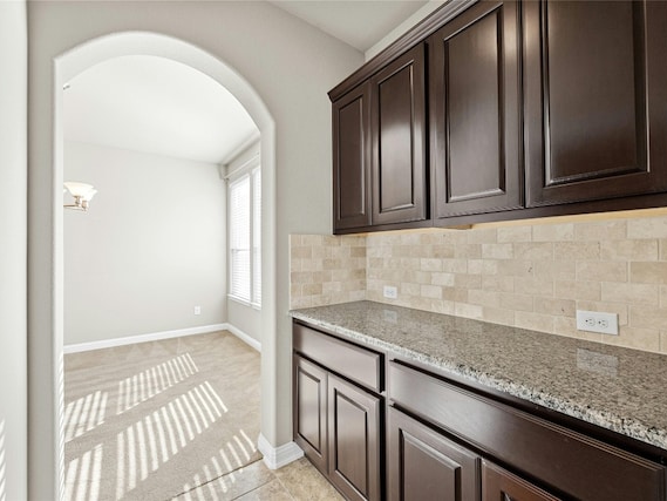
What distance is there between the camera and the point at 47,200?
1.45 meters

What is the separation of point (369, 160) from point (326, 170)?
16.1 inches

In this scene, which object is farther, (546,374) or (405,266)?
(405,266)

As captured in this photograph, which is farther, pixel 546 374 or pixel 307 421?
pixel 307 421

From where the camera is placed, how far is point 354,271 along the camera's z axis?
93.6 inches

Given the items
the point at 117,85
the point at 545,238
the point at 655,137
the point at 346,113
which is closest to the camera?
the point at 655,137

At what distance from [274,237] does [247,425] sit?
1.54 meters

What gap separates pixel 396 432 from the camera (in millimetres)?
1306

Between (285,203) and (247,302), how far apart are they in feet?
9.97

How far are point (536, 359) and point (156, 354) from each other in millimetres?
4473

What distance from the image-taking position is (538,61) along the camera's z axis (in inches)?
44.9

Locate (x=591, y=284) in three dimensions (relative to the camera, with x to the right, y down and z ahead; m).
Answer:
(1.06, 0.14, 1.27)

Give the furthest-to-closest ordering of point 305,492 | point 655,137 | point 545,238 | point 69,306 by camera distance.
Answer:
point 69,306, point 305,492, point 545,238, point 655,137

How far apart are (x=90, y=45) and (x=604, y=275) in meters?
2.47

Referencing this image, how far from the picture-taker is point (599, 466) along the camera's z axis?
2.43 feet

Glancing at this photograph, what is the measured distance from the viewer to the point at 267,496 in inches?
68.6

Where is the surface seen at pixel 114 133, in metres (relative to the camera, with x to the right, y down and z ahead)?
(-2.77, -1.48, 4.16)

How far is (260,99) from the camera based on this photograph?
6.50 feet

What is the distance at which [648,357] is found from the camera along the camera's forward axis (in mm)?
1077

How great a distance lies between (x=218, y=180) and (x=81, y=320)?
2783 millimetres

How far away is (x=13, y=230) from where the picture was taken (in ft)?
4.00

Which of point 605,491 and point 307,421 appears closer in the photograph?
point 605,491

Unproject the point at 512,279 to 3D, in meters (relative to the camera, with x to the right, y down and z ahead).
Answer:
(0.88, 0.14, 1.54)
